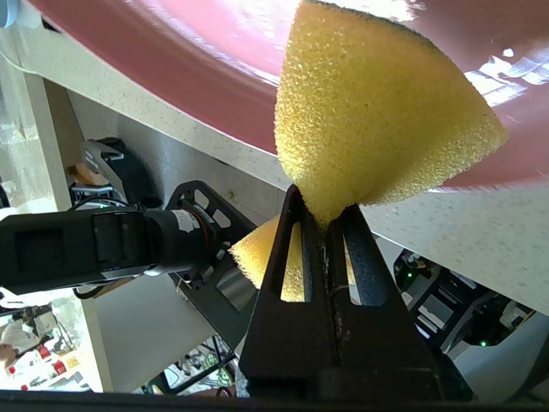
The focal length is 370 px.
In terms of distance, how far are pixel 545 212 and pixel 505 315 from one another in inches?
35.73

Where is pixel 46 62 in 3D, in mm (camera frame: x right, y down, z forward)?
(-454, -285, 735)

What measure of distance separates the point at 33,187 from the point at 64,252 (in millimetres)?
924

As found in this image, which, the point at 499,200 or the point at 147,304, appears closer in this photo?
the point at 499,200

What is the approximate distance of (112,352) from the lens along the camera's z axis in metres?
1.62

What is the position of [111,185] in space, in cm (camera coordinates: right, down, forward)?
(-102.0, -13.0, 231.3)

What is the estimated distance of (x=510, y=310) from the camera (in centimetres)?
96.7

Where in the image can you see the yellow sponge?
[374, 115]

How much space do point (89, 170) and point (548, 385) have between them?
266.5 centimetres

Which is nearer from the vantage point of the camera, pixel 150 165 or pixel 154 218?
pixel 154 218

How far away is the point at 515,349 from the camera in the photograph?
35.35 inches

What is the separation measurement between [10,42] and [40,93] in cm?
12.2

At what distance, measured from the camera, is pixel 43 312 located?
62.25 inches

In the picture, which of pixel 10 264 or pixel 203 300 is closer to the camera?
pixel 10 264

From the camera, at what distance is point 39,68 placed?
0.78m

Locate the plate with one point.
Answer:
[173, 62]

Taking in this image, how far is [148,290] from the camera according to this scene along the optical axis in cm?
196.6

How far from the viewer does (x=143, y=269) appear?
43.5 centimetres

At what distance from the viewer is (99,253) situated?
392 mm
